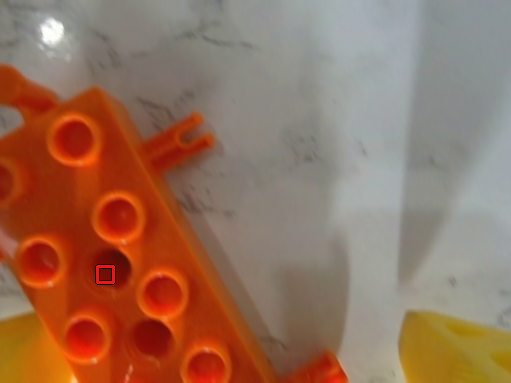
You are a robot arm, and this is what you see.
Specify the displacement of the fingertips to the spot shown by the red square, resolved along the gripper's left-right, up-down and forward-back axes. left 2.6 cm, up 2.2 cm and back 0.7 cm
